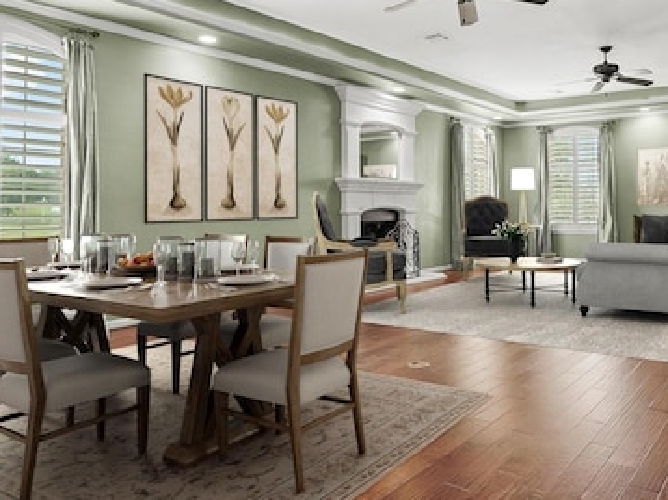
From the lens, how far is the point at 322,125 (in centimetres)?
715

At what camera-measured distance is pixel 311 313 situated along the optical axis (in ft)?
7.72

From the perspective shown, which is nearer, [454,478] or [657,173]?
[454,478]

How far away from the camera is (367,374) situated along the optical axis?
3809 millimetres

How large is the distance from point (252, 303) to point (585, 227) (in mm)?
8860

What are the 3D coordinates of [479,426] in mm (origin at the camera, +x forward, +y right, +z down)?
(2848, 694, 832)

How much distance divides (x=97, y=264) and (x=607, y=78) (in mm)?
5745

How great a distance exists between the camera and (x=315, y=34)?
6.15m

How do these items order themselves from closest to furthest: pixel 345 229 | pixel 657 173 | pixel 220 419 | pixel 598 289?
1. pixel 220 419
2. pixel 598 289
3. pixel 345 229
4. pixel 657 173

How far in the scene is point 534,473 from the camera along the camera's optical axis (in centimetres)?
233

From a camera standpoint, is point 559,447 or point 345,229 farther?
point 345,229

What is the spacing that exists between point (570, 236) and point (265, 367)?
8880 mm

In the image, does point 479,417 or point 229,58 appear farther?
point 229,58

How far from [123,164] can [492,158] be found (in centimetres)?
684

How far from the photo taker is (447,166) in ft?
30.3

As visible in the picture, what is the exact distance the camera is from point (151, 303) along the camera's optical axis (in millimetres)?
2250

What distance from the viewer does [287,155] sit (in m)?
6.75

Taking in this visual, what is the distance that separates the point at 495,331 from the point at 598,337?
80 cm

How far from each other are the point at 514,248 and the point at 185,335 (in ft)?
13.8

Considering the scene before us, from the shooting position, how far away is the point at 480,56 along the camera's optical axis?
6857 millimetres

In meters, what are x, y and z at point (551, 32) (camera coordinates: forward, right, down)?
(5.79, 2.24, -2.24)

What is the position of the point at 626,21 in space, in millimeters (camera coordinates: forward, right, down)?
(5344, 2829, -2220)

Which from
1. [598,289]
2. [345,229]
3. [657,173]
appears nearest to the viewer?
[598,289]
